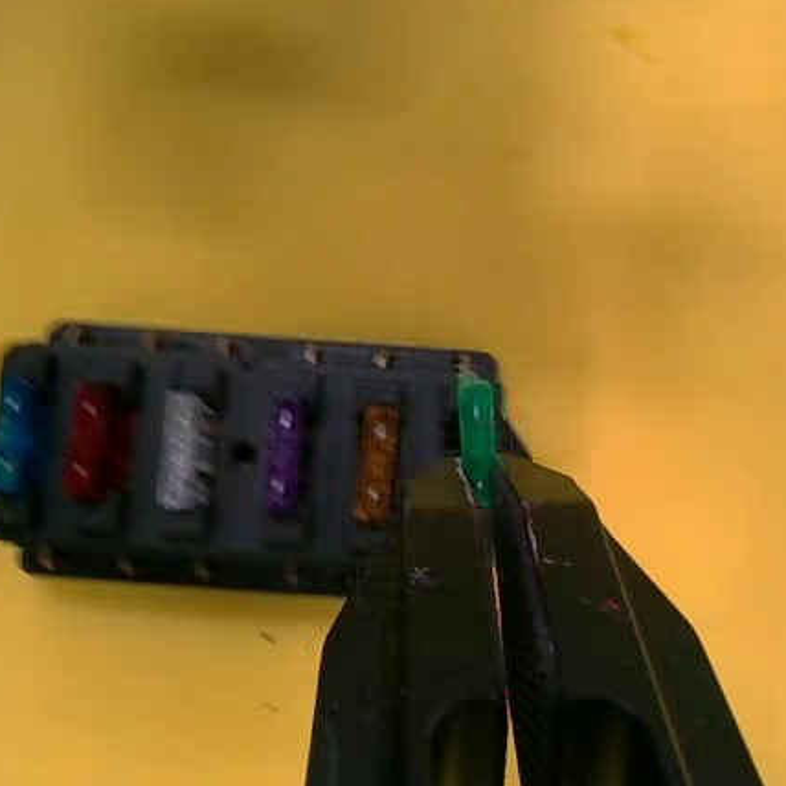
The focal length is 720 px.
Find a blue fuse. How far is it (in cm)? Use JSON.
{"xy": [13, 443], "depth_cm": 12.8}
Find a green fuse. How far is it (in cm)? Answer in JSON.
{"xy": [474, 392], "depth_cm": 9.7}
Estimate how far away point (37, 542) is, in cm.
13.1
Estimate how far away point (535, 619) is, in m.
0.065
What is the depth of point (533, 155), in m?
0.167
